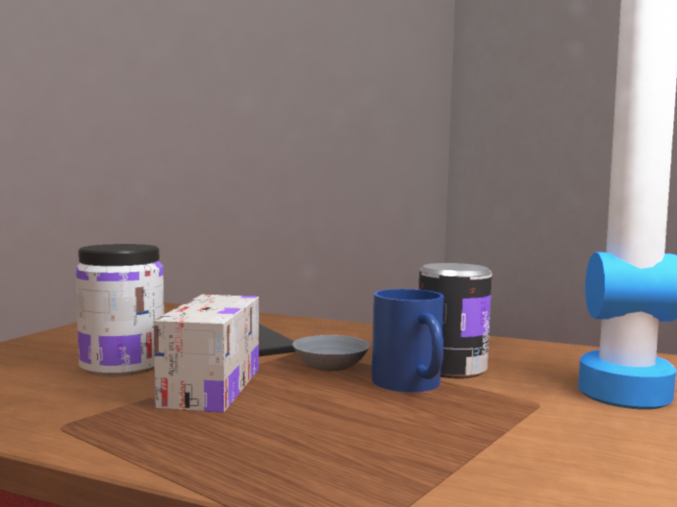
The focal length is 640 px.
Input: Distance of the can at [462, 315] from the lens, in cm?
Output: 63.7
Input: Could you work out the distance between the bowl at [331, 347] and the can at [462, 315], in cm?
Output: 15.7
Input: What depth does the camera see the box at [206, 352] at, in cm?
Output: 53.1
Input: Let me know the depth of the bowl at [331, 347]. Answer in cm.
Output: 71.2
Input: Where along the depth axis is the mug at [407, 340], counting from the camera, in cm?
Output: 59.5
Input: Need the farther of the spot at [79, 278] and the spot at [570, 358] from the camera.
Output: spot at [570, 358]
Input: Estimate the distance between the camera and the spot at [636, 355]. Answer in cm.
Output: 57.8
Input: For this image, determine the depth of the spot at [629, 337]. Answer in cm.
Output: 57.8
